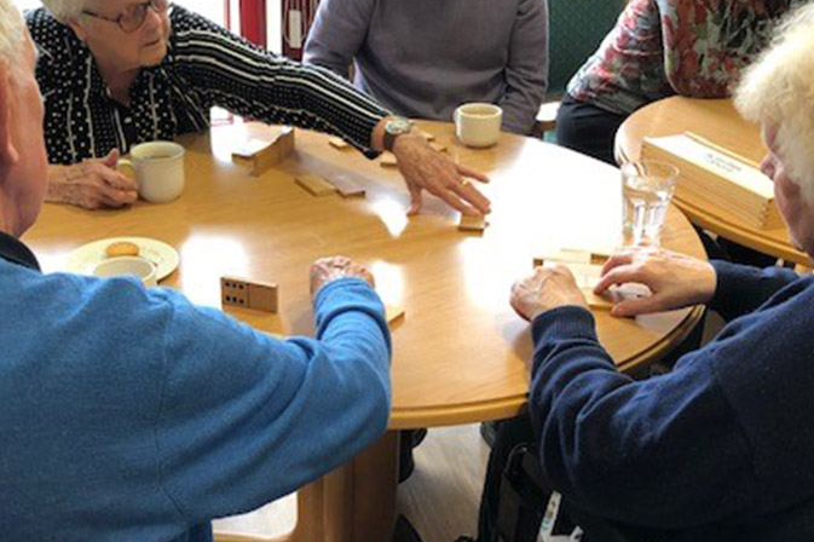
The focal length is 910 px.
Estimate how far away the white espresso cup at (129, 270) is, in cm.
134.4
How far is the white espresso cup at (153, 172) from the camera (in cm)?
161.7
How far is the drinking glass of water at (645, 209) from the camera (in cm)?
152.2
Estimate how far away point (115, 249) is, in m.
1.408
